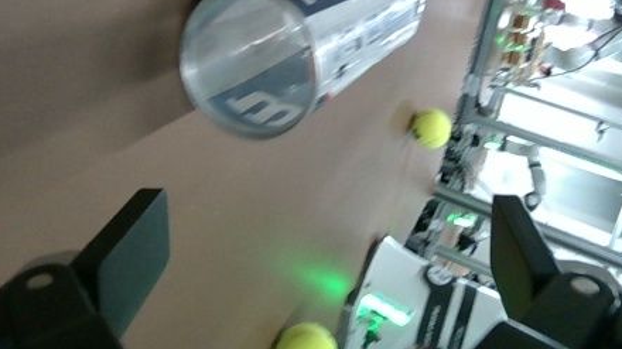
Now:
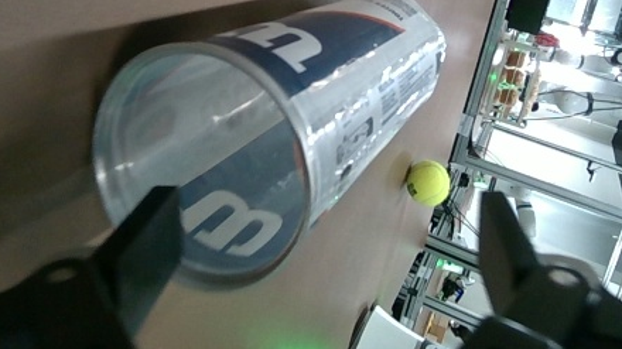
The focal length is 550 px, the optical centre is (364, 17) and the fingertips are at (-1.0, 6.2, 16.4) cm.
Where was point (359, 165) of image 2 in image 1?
[351, 71]
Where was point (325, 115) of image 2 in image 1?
[326, 31]
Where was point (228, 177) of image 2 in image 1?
[264, 80]
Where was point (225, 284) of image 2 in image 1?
[260, 138]
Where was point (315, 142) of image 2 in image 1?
[319, 46]
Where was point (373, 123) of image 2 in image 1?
[361, 42]
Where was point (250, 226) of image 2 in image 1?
[280, 112]
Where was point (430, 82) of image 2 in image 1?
[410, 22]
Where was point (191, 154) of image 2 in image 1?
[240, 65]
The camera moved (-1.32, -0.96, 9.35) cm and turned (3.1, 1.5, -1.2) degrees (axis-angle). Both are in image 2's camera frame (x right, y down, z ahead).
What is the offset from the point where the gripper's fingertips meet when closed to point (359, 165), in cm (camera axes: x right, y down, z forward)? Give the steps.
Same point in image 1: (351, 71)
Lens distortion: small
Without the rotation = (351, 71) rotated by (-3.1, -1.5, 1.2) degrees = (335, 101)
Disparity in y = 101 - 165 = -64 px
Pixels from centre = 101 - 17 = 84 px
Depth = (focal length * move down - pixels from centre * move ahead) / disparity = (550 * (-0.96) - 84 * 9.35) / (-64) = (-528 - 785.4) / (-64) = -1313.4 / (-64) = 20.5 cm
Right of the camera = (x - centre x) * depth / focal length = (359 - 364) * 20.5 / 550 = -0.2 cm
Down from the camera = (y - centre y) * depth / focal length = (165 - 17) * 20.5 / 550 = 5.5 cm
Offset = (right, down, depth) - fingertips = (-0.2, 5.5, 20.5) - (-1.0, 6.2, 16.4) = (0.8, -0.7, 4.1) cm
Between the fingers? no
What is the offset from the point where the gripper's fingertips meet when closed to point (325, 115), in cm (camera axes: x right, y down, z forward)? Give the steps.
Same point in image 1: (326, 31)
Lens distortion: small
Without the rotation = (326, 31) rotated by (-3.1, -1.5, 1.2) degrees = (311, 60)
Disparity in y = 60 - 115 = -55 px
Pixels from centre = 60 - 17 = 43 px
Depth = (focal length * move down - pixels from centre * move ahead) / disparity = (550 * (-0.96) - 43 * 9.35) / (-55) = (-528 - 402.05) / (-55) = -930.05 / (-55) = 16.9 cm
Right of the camera = (x - centre x) * depth / focal length = (325 - 364) * 16.9 / 550 = -1.2 cm
Down from the camera = (y - centre y) * depth / focal length = (115 - 17) * 16.9 / 550 = 3.0 cm
Offset = (right, down, depth) - fingertips = (-1.2, 3.0, 16.9) - (-1.0, 6.2, 16.4) = (-0.2, -3.2, 0.5) cm
Between the fingers? no
